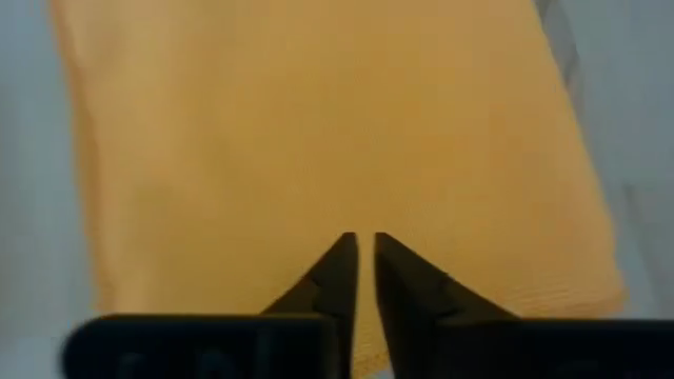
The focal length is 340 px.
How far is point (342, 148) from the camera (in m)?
0.144
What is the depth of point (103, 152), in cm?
14.4
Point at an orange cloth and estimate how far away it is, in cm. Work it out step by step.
Pixel: (291, 121)
Opposite edges: (82, 187), (597, 187)
Size in pixels = 597 - 82 = 515 px
Actual size ≈ 22.0 cm
Distance = focal length * actual size / size in pixels = 340 * 22.0 / 515 = 14.5 cm
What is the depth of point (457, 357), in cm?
5.2
